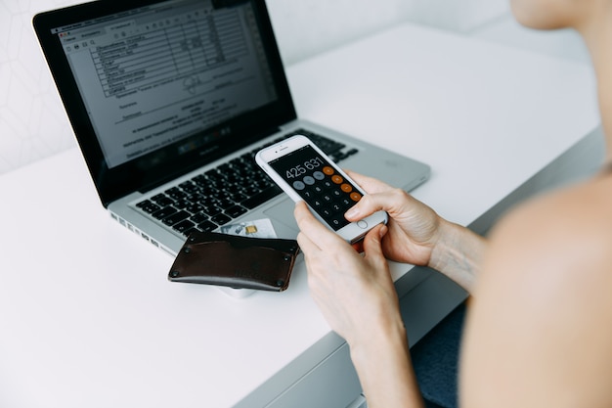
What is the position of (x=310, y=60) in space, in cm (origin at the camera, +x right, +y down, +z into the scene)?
(1, -29, 108)

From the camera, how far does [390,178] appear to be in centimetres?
68

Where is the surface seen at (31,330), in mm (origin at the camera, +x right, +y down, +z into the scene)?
(-261, 120, 506)

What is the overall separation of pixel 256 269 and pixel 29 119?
51 cm

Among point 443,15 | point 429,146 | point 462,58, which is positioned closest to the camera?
point 429,146

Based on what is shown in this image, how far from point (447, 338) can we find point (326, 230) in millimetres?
286

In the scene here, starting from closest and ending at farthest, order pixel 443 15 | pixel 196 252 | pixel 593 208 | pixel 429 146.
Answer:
pixel 593 208
pixel 196 252
pixel 429 146
pixel 443 15

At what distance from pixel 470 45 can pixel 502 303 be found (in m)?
0.90

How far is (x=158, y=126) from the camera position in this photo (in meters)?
0.69

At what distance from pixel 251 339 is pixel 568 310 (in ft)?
0.95

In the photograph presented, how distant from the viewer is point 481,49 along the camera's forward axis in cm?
105

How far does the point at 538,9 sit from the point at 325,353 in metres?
0.34

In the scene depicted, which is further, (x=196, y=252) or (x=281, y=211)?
(x=281, y=211)

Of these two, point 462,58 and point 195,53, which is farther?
point 462,58

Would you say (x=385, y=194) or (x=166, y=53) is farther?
(x=166, y=53)

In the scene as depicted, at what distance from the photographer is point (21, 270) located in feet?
1.90

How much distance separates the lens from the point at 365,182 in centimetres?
60

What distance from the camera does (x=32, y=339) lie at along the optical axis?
0.50m

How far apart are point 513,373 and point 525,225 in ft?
0.29

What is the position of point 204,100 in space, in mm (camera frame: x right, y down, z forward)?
(-138, -142, 728)

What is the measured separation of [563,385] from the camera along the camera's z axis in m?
0.29

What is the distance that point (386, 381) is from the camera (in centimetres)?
47

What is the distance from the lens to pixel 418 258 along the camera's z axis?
57cm
